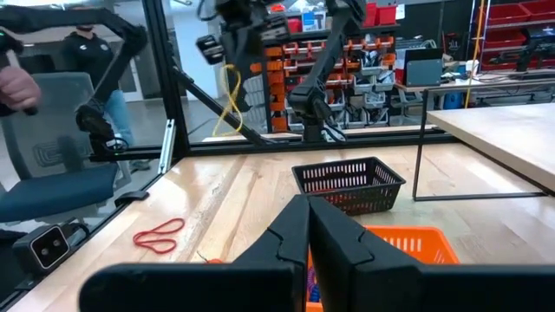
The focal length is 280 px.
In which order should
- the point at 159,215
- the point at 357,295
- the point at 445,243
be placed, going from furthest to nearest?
the point at 159,215, the point at 445,243, the point at 357,295

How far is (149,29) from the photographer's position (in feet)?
2.237

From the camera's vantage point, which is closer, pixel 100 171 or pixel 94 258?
pixel 94 258

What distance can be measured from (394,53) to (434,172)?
6.011ft

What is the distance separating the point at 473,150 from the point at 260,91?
2.284 metres

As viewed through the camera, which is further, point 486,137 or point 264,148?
point 264,148

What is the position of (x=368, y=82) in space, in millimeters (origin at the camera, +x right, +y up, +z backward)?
(690, 572, -2156)

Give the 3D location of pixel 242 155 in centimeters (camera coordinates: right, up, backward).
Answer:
(-9.8, 0.5, -76.0)

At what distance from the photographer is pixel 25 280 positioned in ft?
1.203

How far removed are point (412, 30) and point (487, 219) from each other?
364.7cm

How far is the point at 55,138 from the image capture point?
1569 mm

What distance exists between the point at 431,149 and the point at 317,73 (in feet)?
1.074

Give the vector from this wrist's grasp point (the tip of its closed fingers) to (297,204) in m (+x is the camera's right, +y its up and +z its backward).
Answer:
(-0.005, 0.003, 0.018)

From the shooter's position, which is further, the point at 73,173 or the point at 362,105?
the point at 362,105

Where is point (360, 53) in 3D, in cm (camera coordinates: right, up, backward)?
(60.4, 77.2, -208.4)

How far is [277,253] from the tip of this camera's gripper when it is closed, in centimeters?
4.9

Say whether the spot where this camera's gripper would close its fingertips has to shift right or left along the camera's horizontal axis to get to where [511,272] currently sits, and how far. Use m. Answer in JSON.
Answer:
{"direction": "right", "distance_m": 0.018}

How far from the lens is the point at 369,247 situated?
63 millimetres

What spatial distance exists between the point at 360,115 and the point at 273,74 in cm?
88.7

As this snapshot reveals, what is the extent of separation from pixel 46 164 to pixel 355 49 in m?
2.117

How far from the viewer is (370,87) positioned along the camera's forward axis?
215.5 centimetres

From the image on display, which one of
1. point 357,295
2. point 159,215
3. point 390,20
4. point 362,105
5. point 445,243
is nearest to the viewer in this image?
point 357,295

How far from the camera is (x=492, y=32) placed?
10.904 feet

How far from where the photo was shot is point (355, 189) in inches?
16.32

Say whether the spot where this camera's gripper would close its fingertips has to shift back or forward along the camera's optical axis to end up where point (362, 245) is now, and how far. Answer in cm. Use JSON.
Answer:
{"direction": "back", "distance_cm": 4.5}

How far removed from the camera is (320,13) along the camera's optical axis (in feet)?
6.975

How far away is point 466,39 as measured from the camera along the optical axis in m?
3.374
